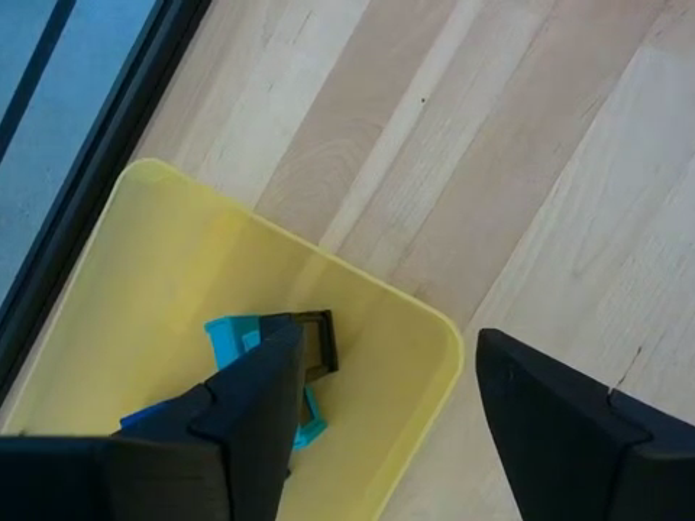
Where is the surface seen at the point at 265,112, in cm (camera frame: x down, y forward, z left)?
(-9.1, 28.7, 5.0)

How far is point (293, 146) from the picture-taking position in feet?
0.919

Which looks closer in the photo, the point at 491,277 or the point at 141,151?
the point at 491,277

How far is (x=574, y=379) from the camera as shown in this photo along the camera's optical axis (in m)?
0.078

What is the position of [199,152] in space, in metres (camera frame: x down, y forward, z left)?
(-0.068, 0.298, 0.094)

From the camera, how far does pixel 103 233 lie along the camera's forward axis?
0.777 ft

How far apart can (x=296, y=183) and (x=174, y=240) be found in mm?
87

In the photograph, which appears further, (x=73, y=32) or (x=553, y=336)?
(x=73, y=32)

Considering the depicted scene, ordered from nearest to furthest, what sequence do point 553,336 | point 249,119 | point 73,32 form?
point 553,336, point 249,119, point 73,32

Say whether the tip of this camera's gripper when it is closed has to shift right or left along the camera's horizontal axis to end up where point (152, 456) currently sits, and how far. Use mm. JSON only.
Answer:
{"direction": "left", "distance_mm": 27}

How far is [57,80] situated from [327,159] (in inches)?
61.35

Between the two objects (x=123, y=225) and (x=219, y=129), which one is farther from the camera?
(x=219, y=129)

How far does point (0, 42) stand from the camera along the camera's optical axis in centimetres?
152.3

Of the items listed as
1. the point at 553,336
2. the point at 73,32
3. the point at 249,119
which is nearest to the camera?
the point at 553,336

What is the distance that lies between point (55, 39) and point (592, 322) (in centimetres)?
176.4

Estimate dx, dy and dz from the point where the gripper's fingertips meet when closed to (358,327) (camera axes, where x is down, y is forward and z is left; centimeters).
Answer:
(1.7, 15.2, 0.4)

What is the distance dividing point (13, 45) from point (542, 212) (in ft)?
6.097

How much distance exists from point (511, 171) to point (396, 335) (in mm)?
106

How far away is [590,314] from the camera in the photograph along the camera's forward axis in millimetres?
230

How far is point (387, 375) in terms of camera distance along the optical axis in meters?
0.255

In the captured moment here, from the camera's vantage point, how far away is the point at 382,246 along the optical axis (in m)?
0.261

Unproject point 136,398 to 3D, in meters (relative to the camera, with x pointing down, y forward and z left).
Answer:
(0.089, 0.297, 0.135)

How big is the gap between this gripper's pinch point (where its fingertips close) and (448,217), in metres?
0.156

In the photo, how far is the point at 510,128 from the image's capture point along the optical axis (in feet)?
0.808

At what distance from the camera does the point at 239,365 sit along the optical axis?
8.2cm

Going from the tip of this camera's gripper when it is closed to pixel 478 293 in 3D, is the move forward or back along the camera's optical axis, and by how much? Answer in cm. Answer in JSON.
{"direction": "forward", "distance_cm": 13.6}

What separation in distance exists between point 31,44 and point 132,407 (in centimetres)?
167.3
